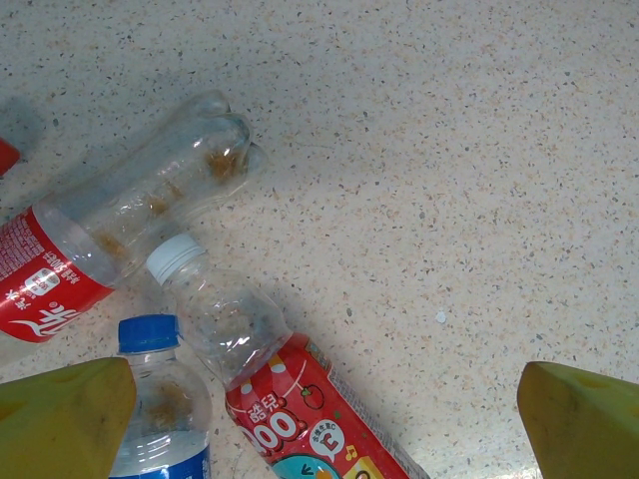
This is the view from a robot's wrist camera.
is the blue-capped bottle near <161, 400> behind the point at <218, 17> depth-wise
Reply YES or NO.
NO.
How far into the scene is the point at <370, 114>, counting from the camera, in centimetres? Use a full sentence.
The point at <370, 114> appears at a camera distance of 28.1 cm.
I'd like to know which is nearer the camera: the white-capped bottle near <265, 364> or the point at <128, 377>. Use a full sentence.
Between the point at <128, 377> and the white-capped bottle near <265, 364>, the nearer to the camera turns out to be the point at <128, 377>.
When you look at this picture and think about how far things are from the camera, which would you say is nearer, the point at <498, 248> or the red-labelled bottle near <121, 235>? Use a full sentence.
Comparing how far the point at <498, 248> and the red-labelled bottle near <121, 235> are from the camera, the nearer is the red-labelled bottle near <121, 235>.
